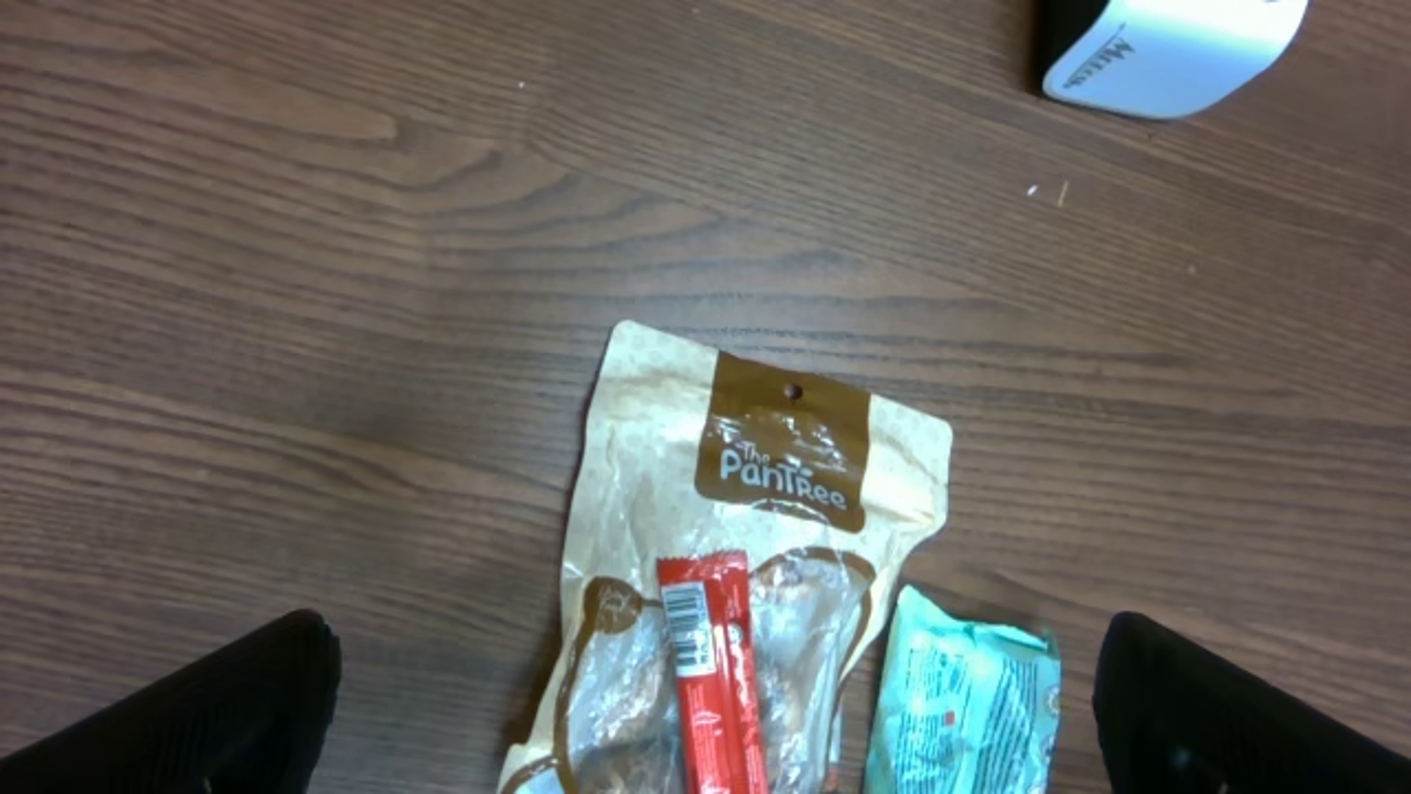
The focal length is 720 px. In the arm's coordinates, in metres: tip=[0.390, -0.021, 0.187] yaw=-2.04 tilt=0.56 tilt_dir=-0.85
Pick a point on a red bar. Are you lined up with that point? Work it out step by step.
Red bar: at (715, 676)
Spot straight below the gripper: (597, 517)
Gap right in the image ≈ 0.042 m
Gap up in the image ≈ -0.057 m
Image right, in the arm's axes = (cos(yaw), sin(yaw)) = (cos(-2.04), sin(-2.04)) = (-0.452, -0.892)
Image up, in the arm's axes = (-sin(yaw), cos(yaw)) = (0.892, -0.452)
Move = gap right · image right + gap up · image up = 0.042 · (-0.452, -0.892) + (-0.057) · (0.892, -0.452) = (-0.070, -0.012) m
New position = tip + move = (0.390, -0.021) + (-0.070, -0.012) = (0.320, -0.033) m
Distance to move = √((-0.070)² + (-0.012)²) = 0.071 m
Lined up (within 0.02 m)? 0.071 ≥ 0.02, so no
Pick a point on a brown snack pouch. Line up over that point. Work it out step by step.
Brown snack pouch: at (759, 530)
Spot straight below the gripper: (597, 517)
Gap right in the image ≈ 0.060 m
Gap up in the image ≈ -0.005 m
Image right, in the arm's axes = (cos(yaw), sin(yaw)) = (cos(-2.04), sin(-2.04)) = (-0.452, -0.892)
Image up, in the arm's axes = (-sin(yaw), cos(yaw)) = (0.892, -0.452)
Move = gap right · image right + gap up · image up = 0.060 · (-0.452, -0.892) + (-0.005) · (0.892, -0.452) = (-0.032, -0.051) m
New position = tip + move = (0.390, -0.021) + (-0.032, -0.051) = (0.358, -0.072) m
Distance to move = √((-0.032)² + (-0.051)²) = 0.060 m
Already lined up (within 0.02 m)? 0.060 ≥ 0.02, so no
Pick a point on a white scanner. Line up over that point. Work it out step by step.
White scanner: at (1167, 45)
Spot straight below the gripper: (597, 517)
Gap right in the image ≈ 0.227 m
Gap up in the image ≈ 0.194 m
Image right, in the arm's axes = (cos(yaw), sin(yaw)) = (cos(-2.04), sin(-2.04)) = (-0.452, -0.892)
Image up, in the arm's axes = (-sin(yaw), cos(yaw)) = (0.892, -0.452)
Move = gap right · image right + gap up · image up = 0.227 · (-0.452, -0.892) + 0.194 · (0.892, -0.452) = (0.070, -0.290) m
New position = tip + move = (0.390, -0.021) + (0.070, -0.290) = (0.460, -0.311) m
Distance to move = √(0.070² + (-0.290)²) = 0.298 m
Already lined up (within 0.02 m)? 0.298 ≥ 0.02, so no
